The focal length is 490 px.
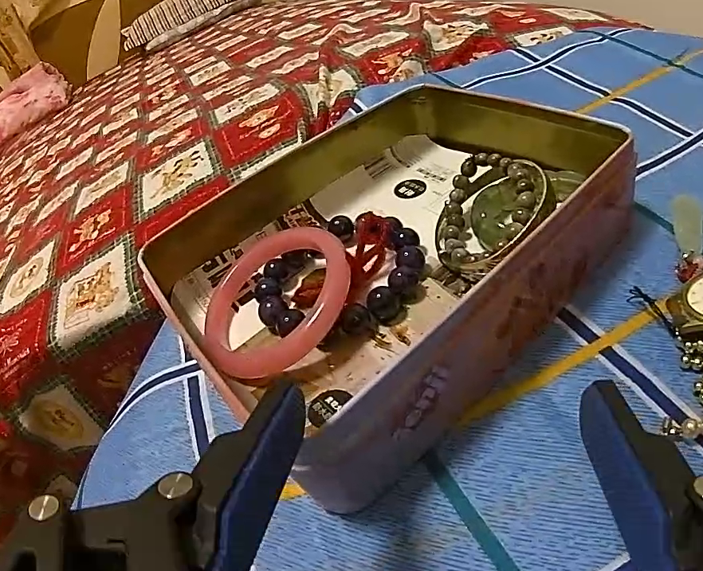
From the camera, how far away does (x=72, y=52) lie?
1.671 metres

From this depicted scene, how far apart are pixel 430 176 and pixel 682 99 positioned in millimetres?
186

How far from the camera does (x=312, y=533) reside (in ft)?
0.487

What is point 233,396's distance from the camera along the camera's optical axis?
0.144 metres

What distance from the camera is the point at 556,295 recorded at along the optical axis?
7.01 inches

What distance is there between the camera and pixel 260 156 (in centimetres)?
40.8

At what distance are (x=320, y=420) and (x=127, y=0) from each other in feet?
7.093

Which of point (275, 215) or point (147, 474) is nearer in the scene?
point (147, 474)

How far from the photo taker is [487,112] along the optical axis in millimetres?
255

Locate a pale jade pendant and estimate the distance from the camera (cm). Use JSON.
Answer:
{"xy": [691, 222], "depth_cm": 18.5}

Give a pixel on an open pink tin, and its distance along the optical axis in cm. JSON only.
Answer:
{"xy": [500, 300], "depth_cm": 15.2}

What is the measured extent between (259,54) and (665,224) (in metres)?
0.782

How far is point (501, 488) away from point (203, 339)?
0.486 feet

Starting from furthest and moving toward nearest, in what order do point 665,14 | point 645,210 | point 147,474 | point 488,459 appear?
point 665,14, point 645,210, point 147,474, point 488,459

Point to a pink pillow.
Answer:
[9,118]

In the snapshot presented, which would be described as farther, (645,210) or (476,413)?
(645,210)

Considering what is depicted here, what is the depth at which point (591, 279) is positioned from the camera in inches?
7.53

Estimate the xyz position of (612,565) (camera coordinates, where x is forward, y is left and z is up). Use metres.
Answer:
(0.109, -0.070, -0.083)

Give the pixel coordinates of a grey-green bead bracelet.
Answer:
(500,213)

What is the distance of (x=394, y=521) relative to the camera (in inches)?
5.70

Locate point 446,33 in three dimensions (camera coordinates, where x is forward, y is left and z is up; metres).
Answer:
(0.480, -0.096, 0.277)

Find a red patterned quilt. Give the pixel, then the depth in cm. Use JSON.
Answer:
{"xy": [78, 228], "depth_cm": 43.0}

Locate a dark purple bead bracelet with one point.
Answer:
(402, 271)
